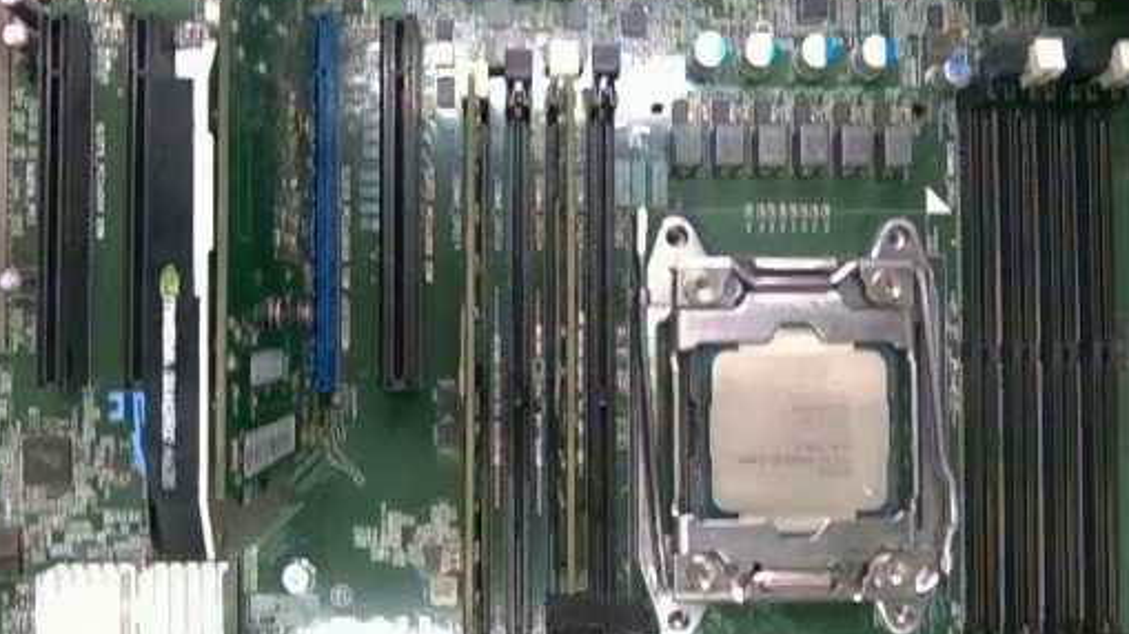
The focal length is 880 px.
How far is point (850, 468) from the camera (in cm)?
21.1
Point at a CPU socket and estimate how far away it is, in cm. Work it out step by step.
Location: (792, 440)
Opposite edges: (792, 259), (796, 600)
Apparent size = sqrt((796 - 792)^2 + (600 - 259)^2) = 341 px
True size ≈ 8.3 cm
Distance from the camera = focal length * true size / apparent size = 880 * 8.3 / 341 = 21.4 cm
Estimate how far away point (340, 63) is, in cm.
21.7
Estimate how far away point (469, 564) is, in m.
0.208
